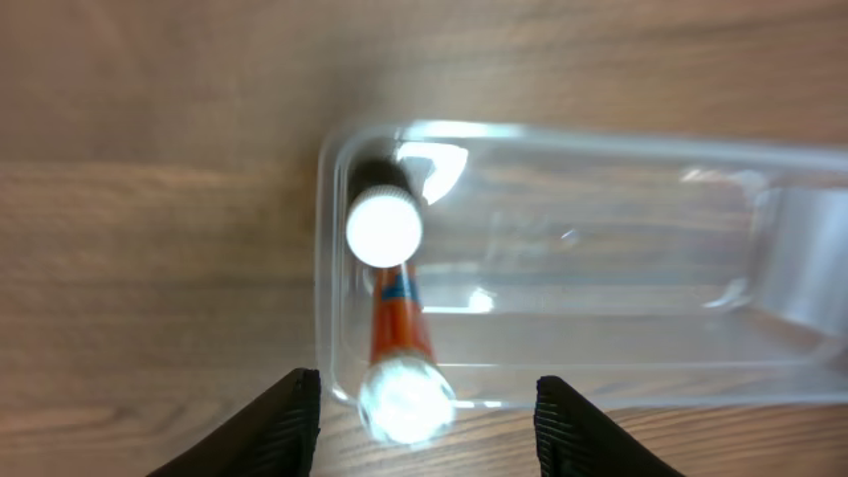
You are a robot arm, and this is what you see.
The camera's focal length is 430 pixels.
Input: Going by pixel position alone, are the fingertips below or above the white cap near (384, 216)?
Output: Below.
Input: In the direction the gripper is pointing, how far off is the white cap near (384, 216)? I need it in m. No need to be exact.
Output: 0.08 m.
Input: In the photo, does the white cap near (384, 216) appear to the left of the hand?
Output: Yes.
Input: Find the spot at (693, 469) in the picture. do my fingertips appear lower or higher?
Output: Higher.
